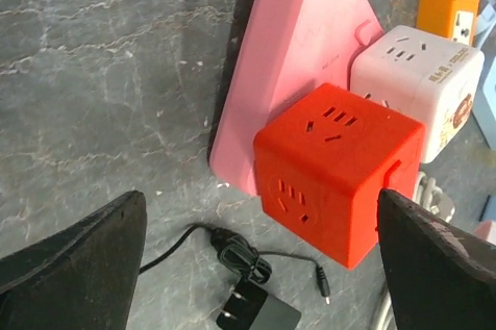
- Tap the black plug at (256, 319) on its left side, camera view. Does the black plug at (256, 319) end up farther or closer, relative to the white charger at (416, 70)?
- closer
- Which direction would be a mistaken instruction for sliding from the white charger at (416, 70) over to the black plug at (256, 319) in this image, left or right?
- right
